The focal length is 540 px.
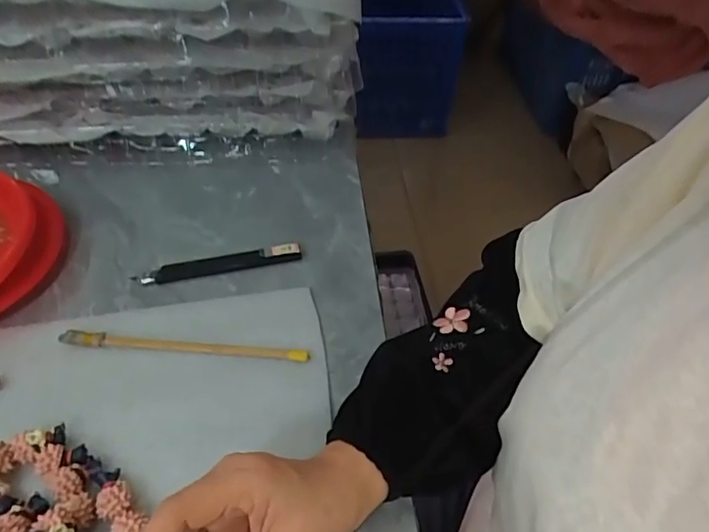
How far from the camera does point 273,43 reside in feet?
1.623

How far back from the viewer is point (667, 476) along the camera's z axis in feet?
0.684

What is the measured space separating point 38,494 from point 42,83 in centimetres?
36.6

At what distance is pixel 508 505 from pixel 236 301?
9.95 inches

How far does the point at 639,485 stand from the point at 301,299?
0.922 feet

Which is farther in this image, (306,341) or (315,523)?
(306,341)

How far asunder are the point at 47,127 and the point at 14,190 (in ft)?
0.307

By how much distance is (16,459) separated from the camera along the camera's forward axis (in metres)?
0.337

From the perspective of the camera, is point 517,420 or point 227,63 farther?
point 227,63

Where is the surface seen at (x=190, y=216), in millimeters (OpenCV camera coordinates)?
(-156, -46, 511)

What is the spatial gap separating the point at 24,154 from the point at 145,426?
0.355 m

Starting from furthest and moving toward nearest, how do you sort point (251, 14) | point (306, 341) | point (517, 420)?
point (251, 14)
point (306, 341)
point (517, 420)

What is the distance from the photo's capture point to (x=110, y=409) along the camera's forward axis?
0.371 metres

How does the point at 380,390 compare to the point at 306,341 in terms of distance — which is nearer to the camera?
the point at 380,390

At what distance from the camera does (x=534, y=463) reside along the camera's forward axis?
27.1 cm

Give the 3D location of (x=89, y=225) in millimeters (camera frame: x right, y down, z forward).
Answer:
(-245, -37, 499)

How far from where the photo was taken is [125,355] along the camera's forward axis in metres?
0.398

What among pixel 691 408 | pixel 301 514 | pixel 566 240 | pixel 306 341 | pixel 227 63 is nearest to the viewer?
pixel 691 408

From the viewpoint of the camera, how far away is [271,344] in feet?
1.345

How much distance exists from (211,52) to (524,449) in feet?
1.377

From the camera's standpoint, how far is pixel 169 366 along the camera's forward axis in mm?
395

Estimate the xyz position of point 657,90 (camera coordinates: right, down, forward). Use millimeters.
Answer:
(1036, -600, 1819)

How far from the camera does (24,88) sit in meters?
0.502
